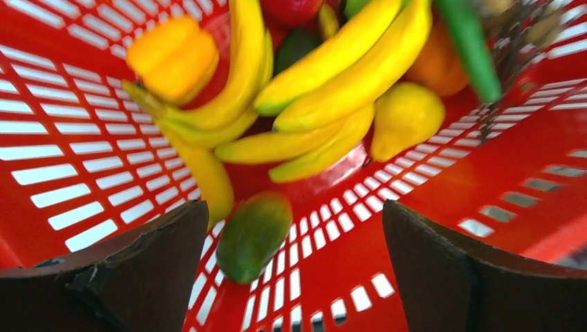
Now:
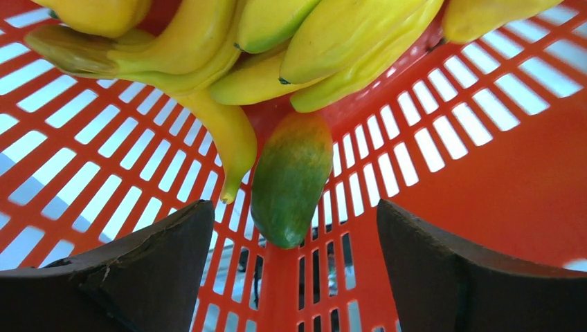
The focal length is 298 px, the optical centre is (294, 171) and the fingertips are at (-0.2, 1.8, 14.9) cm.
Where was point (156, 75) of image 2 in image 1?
[186, 127]
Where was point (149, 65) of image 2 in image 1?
[185, 117]
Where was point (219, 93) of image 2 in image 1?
[221, 150]
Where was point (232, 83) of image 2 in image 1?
[233, 145]
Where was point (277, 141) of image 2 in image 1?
[252, 198]
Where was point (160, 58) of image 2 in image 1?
[195, 115]
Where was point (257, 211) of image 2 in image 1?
[223, 248]
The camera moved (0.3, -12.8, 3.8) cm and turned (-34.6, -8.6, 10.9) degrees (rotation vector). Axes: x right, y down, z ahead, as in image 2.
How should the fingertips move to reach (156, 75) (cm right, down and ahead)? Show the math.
Same point in image 1: (186, 127)
Lens distortion: small
With the camera's turn undone = (186, 127) rotated by (34.6, 8.6, -10.9) degrees = (182, -69)
Shift in y = -69 − 75 = -144 px
Pixels from centre = -69 − 171 = -240 px
Depth = (focal length × move down − pixels from centre × move ahead) / shift = (298 × (-12.8) − (-240) × 3.8) / (-144) = (-3814.4 − (-912)) / (-144) = -2902.4 / (-144) = 20.2 cm
Right of the camera ≈ -9.4 cm
Down from the camera ≈ -6.6 cm
From the fingertips = (right, down, depth) − fingertips = (-9.4, -6.6, 20.2) − (-0.2, 1.8, 14.9) = (-9.2, -8.4, 5.3) cm
Would closing now pinch that exact spot? no
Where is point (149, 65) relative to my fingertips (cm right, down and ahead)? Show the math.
Same point in image 1: (185, 117)
Lens distortion: small
With the camera's turn undone = (185, 117) rotated by (34.6, 8.6, -10.9) degrees = (176, -85)
Shift in y = -85 − 65 = -150 px
Pixels from centre = -85 − 171 = -256 px
Depth = (focal length × move down − pixels from centre × move ahead) / shift = (298 × (-12.8) − (-256) × 3.8) / (-150) = (-3814.4 − (-972.8)) / (-150) = -2841.6 / (-150) = 18.9 cm
Right of the camera = (x − centre x) × depth / focal length = (149 − 294) × 18.9 / 298 = -9.2 cm
Down from the camera = (y − centre y) × depth / focal length = (65 − 171) × 18.9 / 298 = -6.7 cm
From the fingertips = (right, down, depth) − fingertips = (-9.2, -6.7, 18.9) − (-0.2, 1.8, 14.9) = (-9.0, -8.5, 4.0) cm
Would closing now pinch that exact spot? no
